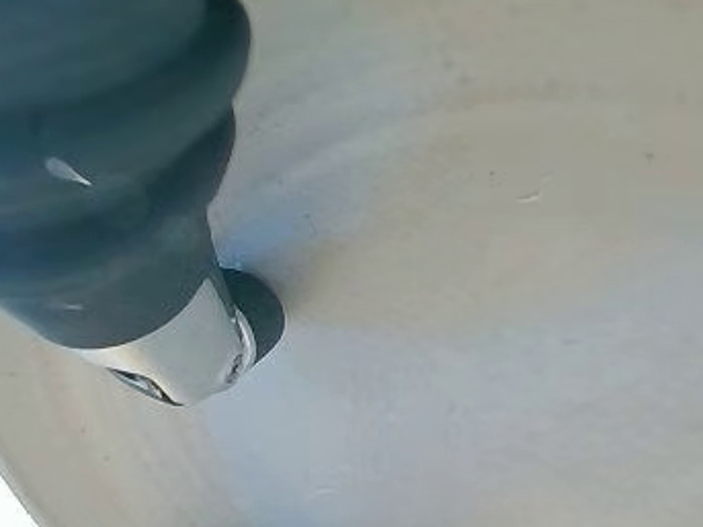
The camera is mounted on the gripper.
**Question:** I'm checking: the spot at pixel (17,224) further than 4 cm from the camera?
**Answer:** yep

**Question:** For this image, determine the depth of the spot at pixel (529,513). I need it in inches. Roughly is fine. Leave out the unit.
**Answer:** 5

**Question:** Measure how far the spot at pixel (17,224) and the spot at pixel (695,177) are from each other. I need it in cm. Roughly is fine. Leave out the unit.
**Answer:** 9

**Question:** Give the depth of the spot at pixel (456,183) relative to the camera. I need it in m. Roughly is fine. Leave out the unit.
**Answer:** 0.10

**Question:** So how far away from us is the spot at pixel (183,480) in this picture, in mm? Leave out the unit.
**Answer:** 138

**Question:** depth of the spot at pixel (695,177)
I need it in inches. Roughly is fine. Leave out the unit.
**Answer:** 4

